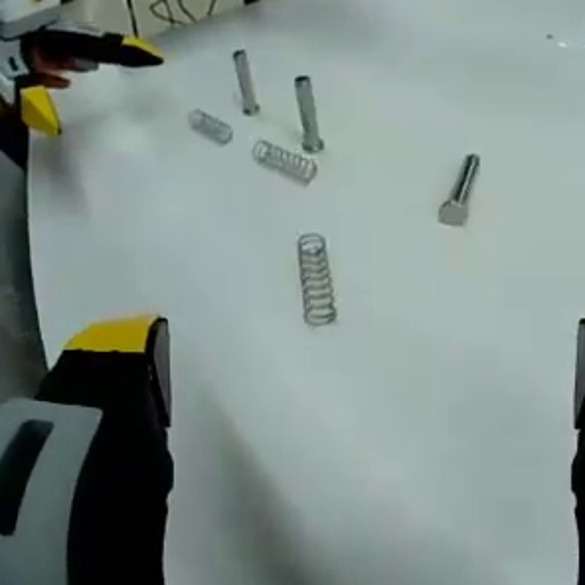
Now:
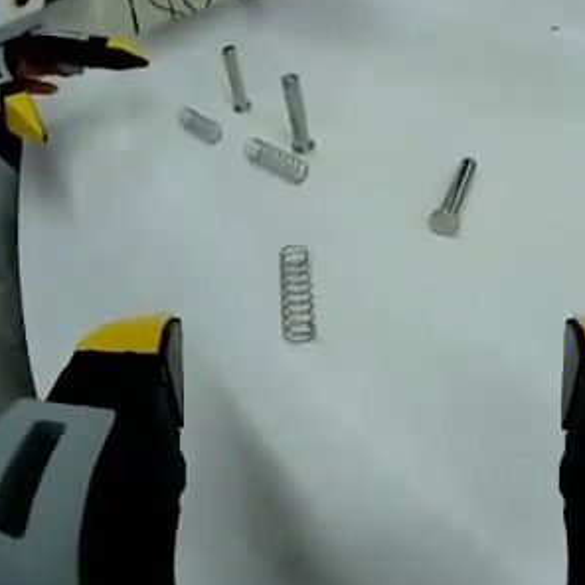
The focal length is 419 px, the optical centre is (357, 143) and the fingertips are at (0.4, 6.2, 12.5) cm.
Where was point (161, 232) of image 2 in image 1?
[175, 226]
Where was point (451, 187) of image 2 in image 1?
[457, 180]
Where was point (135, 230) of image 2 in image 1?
[149, 224]
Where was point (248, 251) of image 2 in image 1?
[256, 250]
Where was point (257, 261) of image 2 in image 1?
[265, 259]
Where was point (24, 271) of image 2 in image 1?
[35, 267]
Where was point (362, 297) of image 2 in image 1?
[377, 283]
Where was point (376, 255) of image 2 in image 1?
[389, 245]
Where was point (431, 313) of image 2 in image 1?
[444, 298]
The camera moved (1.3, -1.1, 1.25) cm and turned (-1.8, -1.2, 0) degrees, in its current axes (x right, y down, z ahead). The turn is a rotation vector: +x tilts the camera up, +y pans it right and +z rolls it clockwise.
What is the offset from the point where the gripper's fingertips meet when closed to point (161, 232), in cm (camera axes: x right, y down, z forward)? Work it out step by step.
In image 1: (175, 226)
Lens distortion: too large to triangulate
Estimated depth ≈ 24.9 cm
Right of the camera ≈ -12.9 cm
Down from the camera ≈ 5.8 cm
Offset = (right, down, depth) - fingertips = (-12.9, 5.8, 24.9) - (0.4, 6.2, 12.5) = (-13.3, -0.4, 12.4) cm
Would closing now pinch that exact spot? no
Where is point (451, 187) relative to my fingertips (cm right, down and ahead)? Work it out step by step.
In image 1: (457, 180)
Lens distortion: small
Corrected for the turn = (457, 180) rotated by (1.8, 1.2, 0) degrees = (466, 167)
Shift in y = 167 - 187 = -20 px
Pixels from centre = 167 - 143 = 24 px
Depth = (focal length · move down - pixels from centre · move ahead) / shift = (419 · (-1.1) - 24 · 1.25) / (-20) = (-460.9 - 30) / (-20) = -490.9 / (-20) = 24.5 cm
Right of the camera = (x - centre x) · depth / focal length = (451 - 357) · 24.5 / 419 = 5.5 cm
Down from the camera = (y - centre y) · depth / focal length = (187 - 143) · 24.5 / 419 = 2.6 cm
Offset = (right, down, depth) - fingertips = (5.5, 2.6, 24.5) - (0.4, 6.2, 12.5) = (5.1, -3.6, 12.0) cm
Would closing now pinch that exact spot? no
